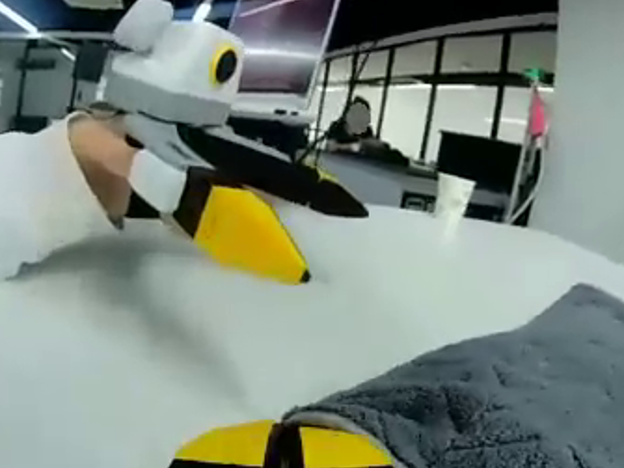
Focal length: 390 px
Compute the depth of point <457, 68> in camera coordinates. Measure in meters. A rough figure will do. Just the number.
4.0
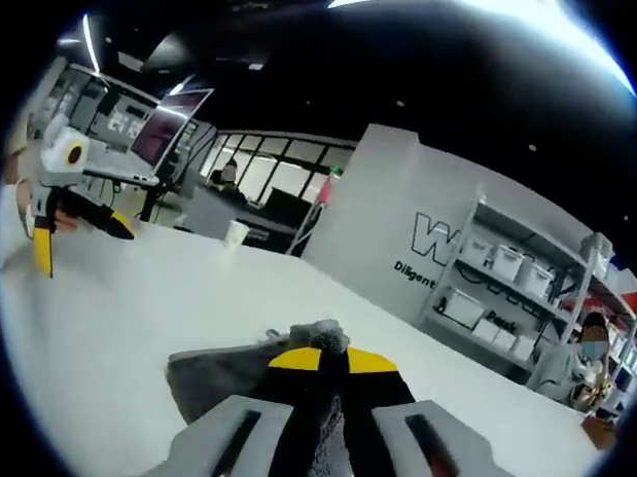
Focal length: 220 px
Compute the depth of point <173, 329> in camera coordinates. Measure in meters. A rough figure will do. Just the number.
0.2
